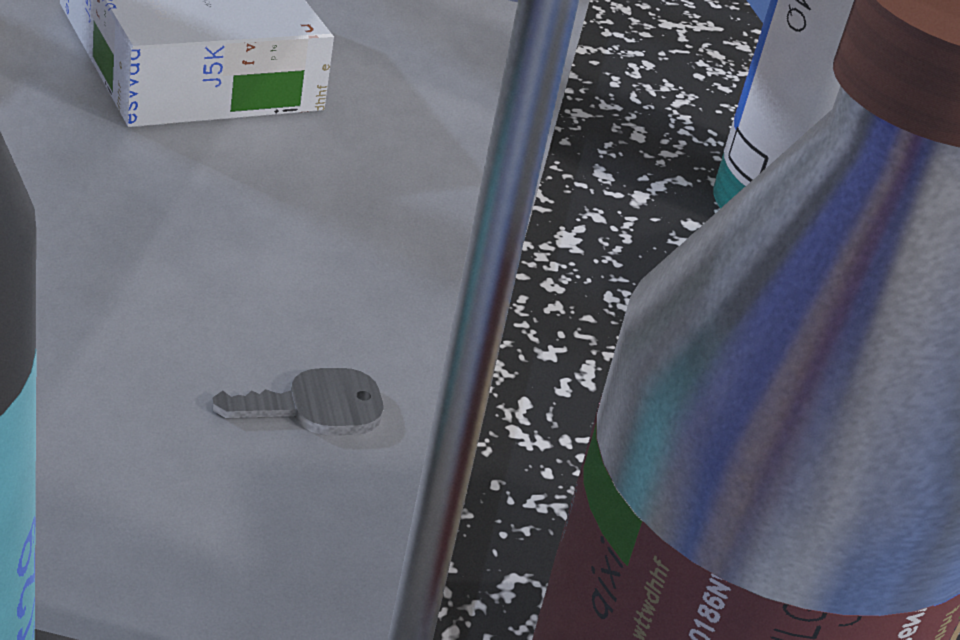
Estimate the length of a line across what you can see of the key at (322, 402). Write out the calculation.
Real size ≈ 4.4 cm
Edges: (212, 402), (382, 402)
Apparent size = 382 - 212 = 170 px
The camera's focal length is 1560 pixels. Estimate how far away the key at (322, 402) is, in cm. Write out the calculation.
Depth = focal length * real size / apparent size = 1560 * 4.4 / 170 = 40.4 cm
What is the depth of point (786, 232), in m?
0.212
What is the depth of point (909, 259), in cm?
20.5
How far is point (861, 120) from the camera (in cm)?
20.5
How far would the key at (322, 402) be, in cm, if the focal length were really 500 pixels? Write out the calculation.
Depth = focal length * real size / apparent size = 500 * 4.4 / 170 = 12.9 cm
